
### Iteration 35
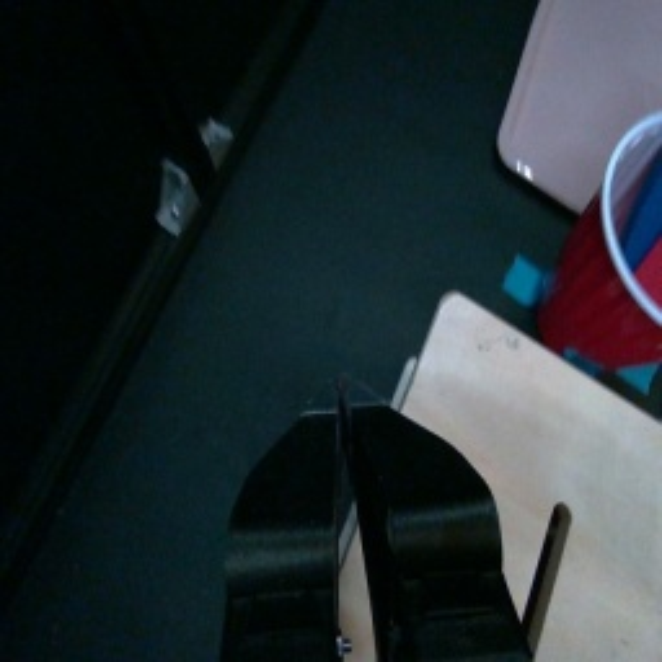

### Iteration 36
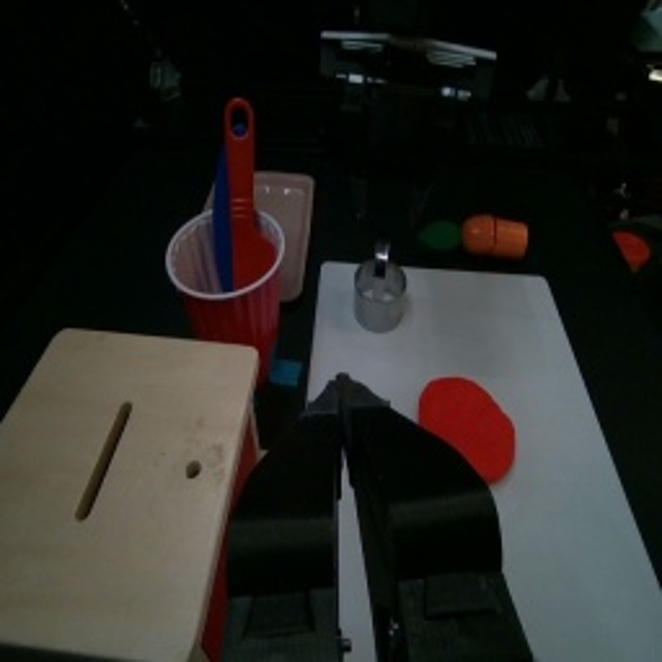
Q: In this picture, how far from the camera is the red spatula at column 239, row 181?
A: 33.2 cm
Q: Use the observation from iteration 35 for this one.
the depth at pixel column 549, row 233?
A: 33.5 cm
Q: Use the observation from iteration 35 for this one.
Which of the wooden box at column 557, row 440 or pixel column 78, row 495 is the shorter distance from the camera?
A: the wooden box at column 557, row 440
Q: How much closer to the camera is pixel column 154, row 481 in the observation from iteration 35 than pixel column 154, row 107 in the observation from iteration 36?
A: 39.6 cm
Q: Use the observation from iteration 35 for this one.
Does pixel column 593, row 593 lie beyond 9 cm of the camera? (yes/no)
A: yes
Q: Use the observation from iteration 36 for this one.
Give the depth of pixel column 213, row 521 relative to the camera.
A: 20.0 cm
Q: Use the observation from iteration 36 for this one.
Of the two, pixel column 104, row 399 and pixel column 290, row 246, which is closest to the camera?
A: pixel column 104, row 399
